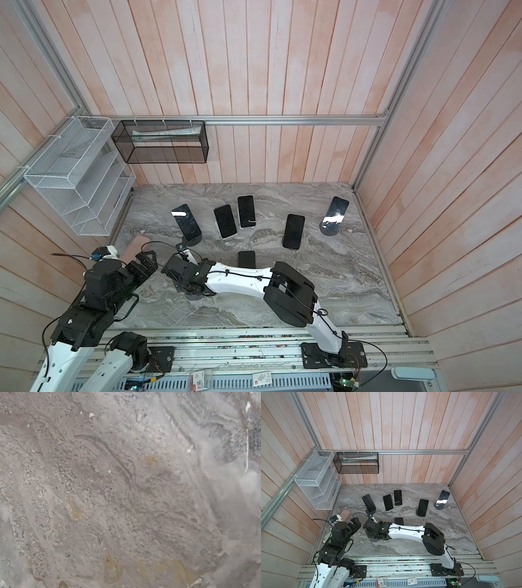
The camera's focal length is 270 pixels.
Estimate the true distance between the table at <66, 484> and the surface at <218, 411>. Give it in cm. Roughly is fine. 12 centimetres
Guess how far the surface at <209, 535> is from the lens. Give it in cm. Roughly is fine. 19 centimetres
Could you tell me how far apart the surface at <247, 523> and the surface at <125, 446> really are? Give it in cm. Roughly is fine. 9 centimetres
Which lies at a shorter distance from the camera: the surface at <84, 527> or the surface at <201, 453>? the surface at <84, 527>
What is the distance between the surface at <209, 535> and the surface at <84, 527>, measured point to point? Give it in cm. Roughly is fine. 8 centimetres
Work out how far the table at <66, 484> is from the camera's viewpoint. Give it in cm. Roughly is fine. 18 centimetres
